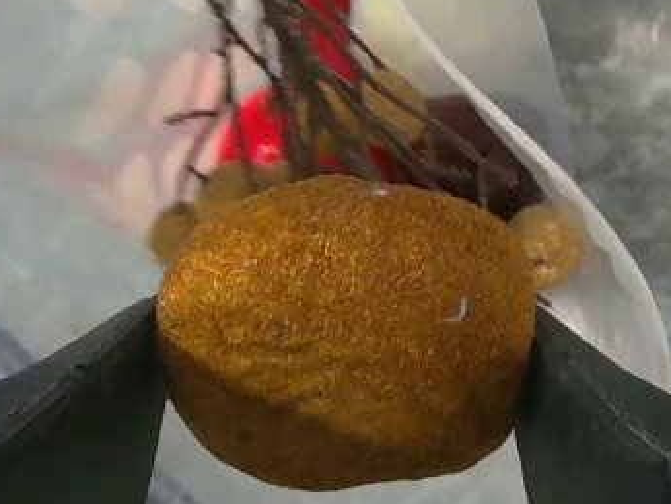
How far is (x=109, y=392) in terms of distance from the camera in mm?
113

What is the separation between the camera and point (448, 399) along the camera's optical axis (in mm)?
120

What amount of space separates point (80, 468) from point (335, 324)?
4.1cm

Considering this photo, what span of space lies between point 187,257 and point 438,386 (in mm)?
47

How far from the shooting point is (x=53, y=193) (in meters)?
0.527

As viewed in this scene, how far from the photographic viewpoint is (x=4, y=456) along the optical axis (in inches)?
3.26

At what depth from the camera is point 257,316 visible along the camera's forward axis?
120 mm

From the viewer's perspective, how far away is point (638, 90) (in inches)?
11.65

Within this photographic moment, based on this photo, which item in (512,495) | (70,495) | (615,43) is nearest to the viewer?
(70,495)

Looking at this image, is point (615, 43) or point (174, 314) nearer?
point (174, 314)

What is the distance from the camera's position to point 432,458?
124 mm

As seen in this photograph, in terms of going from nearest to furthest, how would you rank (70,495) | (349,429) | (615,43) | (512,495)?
(70,495) → (349,429) → (615,43) → (512,495)

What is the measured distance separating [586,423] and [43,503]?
6.6cm

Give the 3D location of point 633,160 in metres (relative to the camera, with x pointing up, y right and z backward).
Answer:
(0.037, 0.119, -0.300)

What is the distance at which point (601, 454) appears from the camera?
3.40 inches

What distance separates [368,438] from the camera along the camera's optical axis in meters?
0.121

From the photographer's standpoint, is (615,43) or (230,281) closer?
(230,281)

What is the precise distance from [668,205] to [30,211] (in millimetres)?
429

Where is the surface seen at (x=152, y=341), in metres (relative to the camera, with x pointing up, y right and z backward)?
(-0.015, -0.031, -0.134)

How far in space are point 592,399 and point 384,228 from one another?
43 millimetres

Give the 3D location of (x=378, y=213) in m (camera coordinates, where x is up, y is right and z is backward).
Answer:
(0.006, 0.007, -0.123)

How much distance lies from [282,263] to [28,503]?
1.95 inches

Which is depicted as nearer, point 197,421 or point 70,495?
point 70,495
